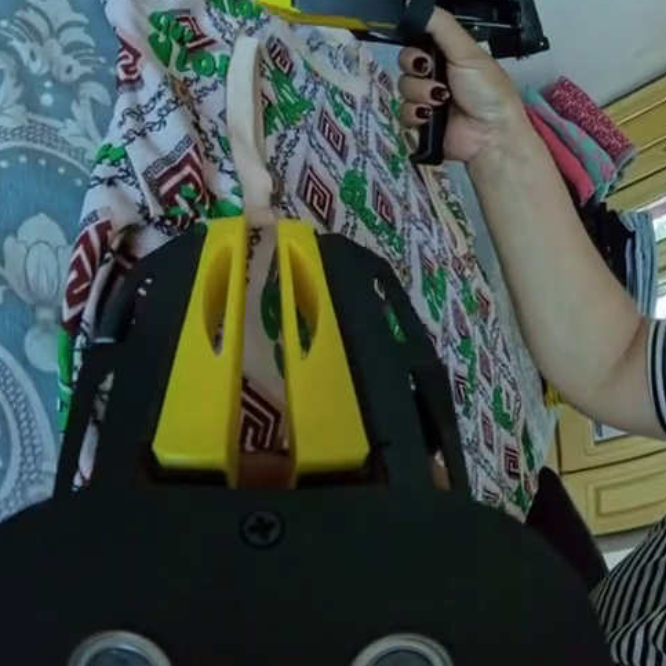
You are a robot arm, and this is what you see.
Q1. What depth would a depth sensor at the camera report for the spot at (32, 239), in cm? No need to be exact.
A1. 15 cm.

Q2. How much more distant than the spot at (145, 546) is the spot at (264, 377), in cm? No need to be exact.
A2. 21 cm.

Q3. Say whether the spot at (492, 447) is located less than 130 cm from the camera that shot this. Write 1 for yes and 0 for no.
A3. 1

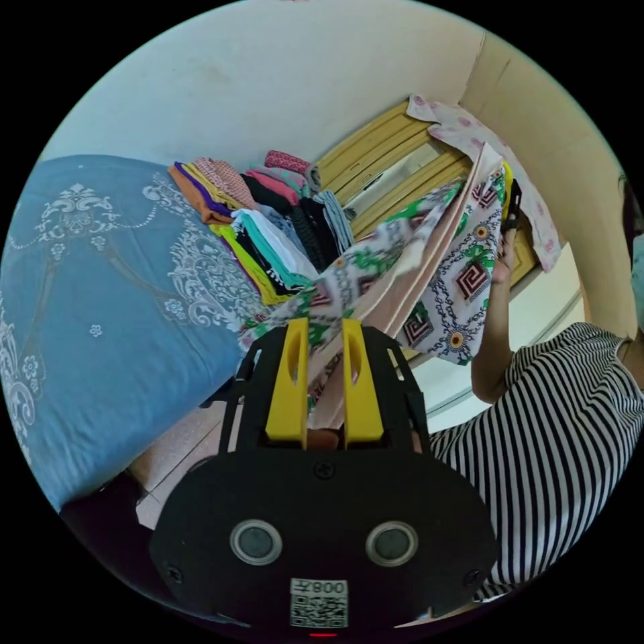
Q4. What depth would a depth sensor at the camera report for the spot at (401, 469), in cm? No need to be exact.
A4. 5 cm.

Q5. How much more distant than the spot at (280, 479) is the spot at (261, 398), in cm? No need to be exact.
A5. 3 cm.

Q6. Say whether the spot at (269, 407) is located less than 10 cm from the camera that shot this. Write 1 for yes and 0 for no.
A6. 1

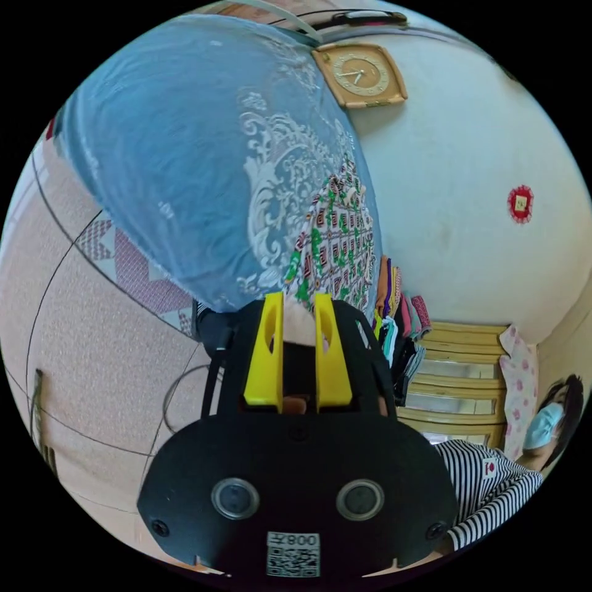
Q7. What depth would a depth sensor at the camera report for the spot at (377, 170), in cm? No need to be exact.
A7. 101 cm.

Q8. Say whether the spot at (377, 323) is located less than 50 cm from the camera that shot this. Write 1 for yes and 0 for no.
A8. 0

